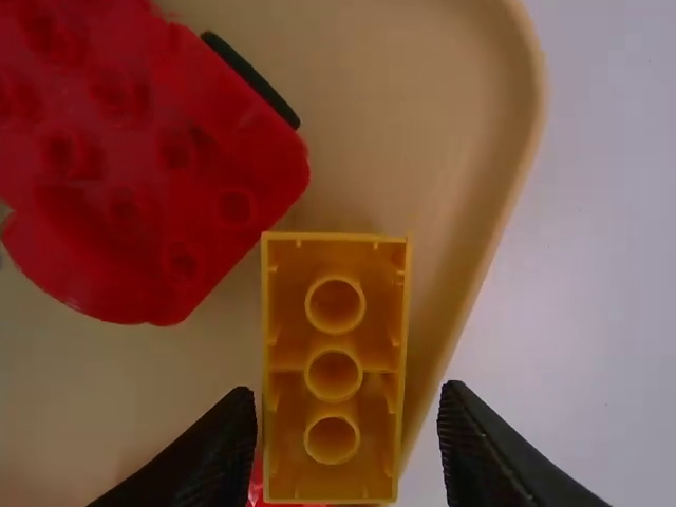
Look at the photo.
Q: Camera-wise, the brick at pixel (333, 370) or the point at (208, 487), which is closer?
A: point at (208, 487)
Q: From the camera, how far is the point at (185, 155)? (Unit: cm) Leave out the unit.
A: 8.2
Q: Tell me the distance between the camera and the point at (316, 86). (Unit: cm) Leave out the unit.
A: 10.4
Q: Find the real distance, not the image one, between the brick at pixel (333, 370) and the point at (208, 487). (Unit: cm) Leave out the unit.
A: 3.7
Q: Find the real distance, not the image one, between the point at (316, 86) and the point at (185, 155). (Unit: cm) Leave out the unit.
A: 4.0
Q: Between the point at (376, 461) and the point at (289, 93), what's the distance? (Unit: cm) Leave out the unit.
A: 9.3
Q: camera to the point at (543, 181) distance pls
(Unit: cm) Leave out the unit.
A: 11.2
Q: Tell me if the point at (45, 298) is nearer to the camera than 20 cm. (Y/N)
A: Y
